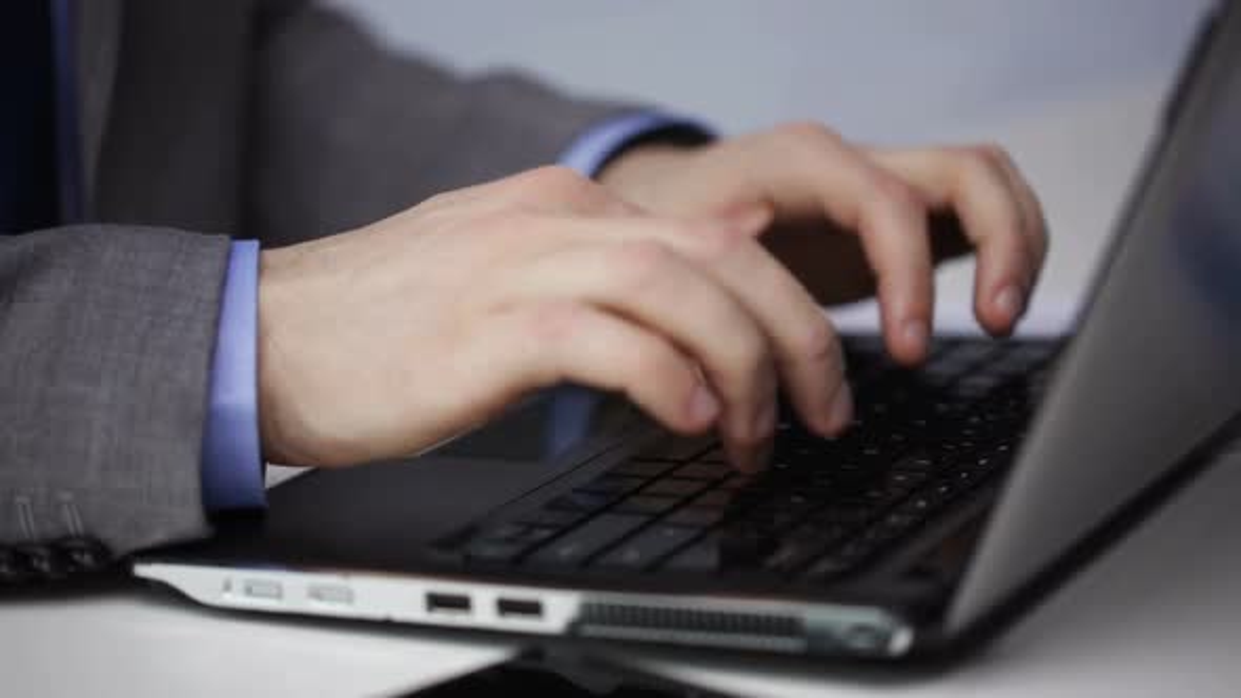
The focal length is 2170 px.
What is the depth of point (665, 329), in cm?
68.6
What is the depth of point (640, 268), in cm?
68.5
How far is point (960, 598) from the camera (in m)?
0.568
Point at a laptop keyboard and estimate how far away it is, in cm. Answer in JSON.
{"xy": [800, 482], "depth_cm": 70.8}
